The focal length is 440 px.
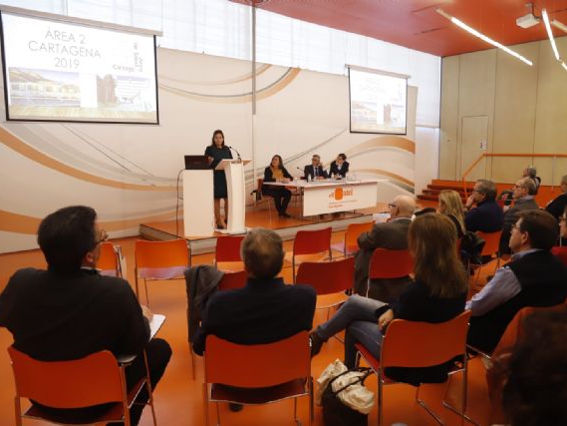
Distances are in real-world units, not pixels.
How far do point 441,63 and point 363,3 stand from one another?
5999mm

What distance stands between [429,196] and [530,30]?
15.7 feet

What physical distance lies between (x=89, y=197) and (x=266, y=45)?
4802mm

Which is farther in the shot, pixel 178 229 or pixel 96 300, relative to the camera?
pixel 178 229

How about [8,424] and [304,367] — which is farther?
[8,424]

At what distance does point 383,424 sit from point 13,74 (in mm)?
6287

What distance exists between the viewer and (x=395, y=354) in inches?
80.2

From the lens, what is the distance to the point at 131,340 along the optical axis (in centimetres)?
177

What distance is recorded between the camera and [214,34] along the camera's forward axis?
8.42 meters

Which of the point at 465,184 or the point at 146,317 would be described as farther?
the point at 465,184

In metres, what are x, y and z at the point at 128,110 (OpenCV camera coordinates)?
(-2.49, -1.64, 7.09)

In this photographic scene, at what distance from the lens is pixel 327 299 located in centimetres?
312

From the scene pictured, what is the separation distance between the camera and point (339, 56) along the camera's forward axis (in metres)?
10.6

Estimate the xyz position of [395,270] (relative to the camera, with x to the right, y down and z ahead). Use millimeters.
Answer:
(829, 430, 3300)

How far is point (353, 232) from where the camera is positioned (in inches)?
183

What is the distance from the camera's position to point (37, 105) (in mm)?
6246

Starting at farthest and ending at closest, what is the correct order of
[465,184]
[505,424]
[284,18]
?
[465,184] > [284,18] > [505,424]

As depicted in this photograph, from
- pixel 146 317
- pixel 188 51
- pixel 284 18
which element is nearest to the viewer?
pixel 146 317

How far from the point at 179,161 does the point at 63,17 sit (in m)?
2.76

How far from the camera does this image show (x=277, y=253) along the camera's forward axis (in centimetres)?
201

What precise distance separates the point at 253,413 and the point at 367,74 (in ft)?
31.4

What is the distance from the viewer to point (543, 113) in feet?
37.5

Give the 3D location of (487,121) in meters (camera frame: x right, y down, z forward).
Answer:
(5.74, -2.57, 12.49)
